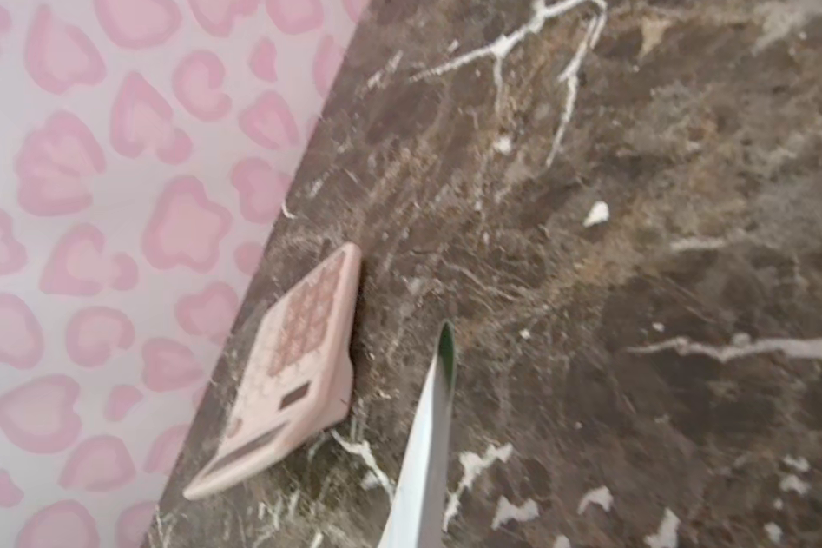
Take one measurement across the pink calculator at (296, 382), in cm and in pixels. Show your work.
Physical span ≈ 13.9 cm
Edge pixels: (255, 473), (358, 247)
Apparent span = √((358 − 255)² + (473 − 247)²) = 248 px
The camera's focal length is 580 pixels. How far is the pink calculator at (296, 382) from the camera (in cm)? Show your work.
Distance = focal length × physical span ÷ apparent span = 580 × 13.9 ÷ 248 = 32.5 cm
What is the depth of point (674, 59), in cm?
22.2
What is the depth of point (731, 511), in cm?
15.5
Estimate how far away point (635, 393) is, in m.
0.188
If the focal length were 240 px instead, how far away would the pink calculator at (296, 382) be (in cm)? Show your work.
Distance = focal length × physical span ÷ apparent span = 240 × 13.9 ÷ 248 = 13.5 cm
